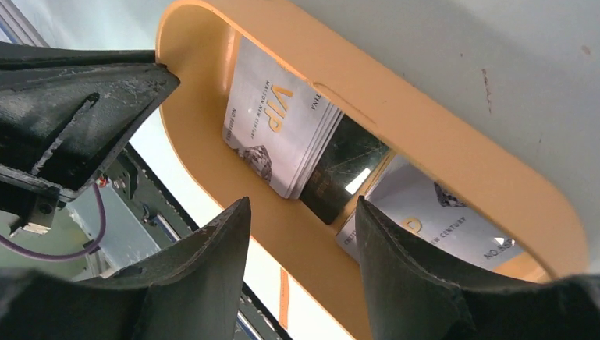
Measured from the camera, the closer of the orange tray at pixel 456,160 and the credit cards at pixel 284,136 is the orange tray.
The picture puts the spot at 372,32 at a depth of 12.8 centimeters.
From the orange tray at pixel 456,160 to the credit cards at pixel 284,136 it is 8.4 centimeters.
